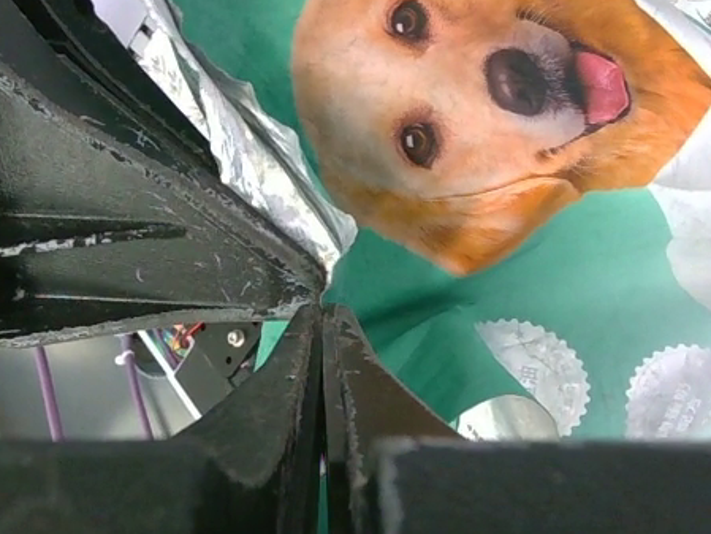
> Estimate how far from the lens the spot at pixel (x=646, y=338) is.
Roughly 0.207 m.
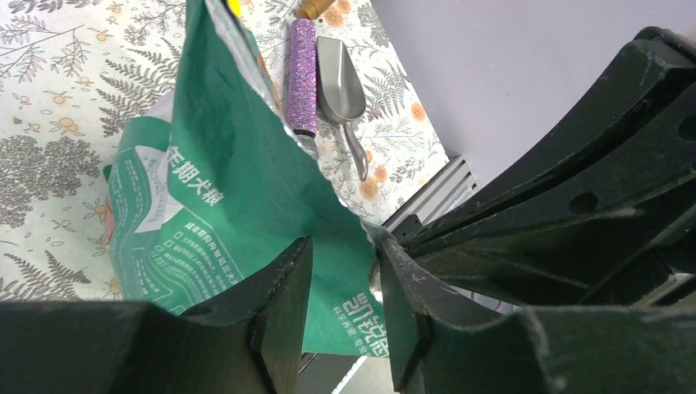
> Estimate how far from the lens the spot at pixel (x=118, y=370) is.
Roughly 0.032 m.
